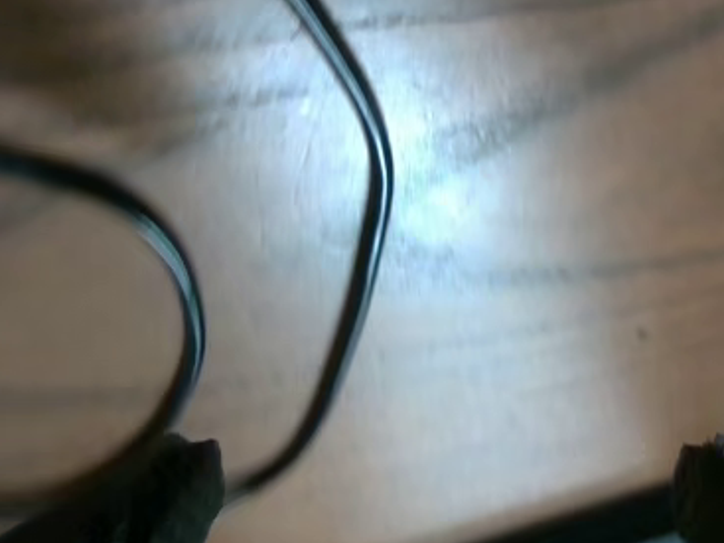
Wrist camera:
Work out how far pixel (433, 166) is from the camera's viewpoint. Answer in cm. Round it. 13 cm
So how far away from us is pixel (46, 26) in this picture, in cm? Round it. 10 cm
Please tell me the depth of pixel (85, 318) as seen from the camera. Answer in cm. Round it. 15 cm
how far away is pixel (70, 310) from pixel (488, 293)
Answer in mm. 93 mm
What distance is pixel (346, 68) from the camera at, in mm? 114 mm
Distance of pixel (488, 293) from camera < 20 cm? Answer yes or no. yes
